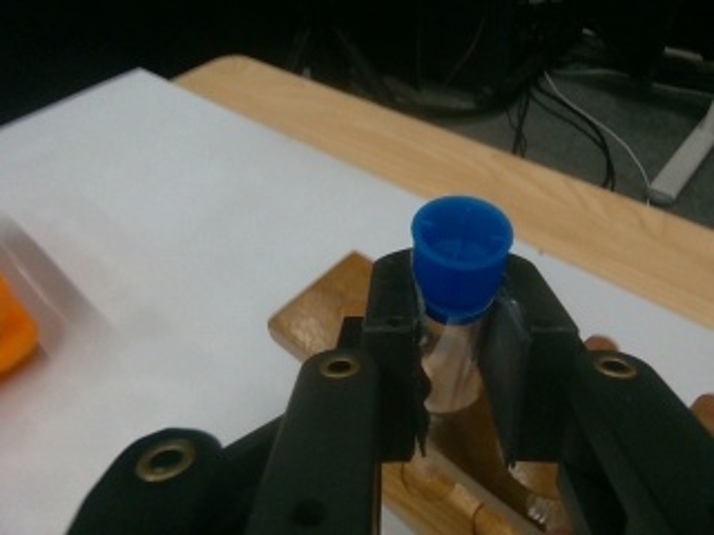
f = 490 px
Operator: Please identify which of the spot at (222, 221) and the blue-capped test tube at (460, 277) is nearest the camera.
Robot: blue-capped test tube at (460, 277)
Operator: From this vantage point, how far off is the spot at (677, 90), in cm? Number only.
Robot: 153.0
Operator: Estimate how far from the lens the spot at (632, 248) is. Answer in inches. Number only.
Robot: 10.8
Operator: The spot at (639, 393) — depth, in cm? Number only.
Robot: 6.1
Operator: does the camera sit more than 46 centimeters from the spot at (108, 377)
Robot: no
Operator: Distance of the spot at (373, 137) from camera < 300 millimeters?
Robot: no
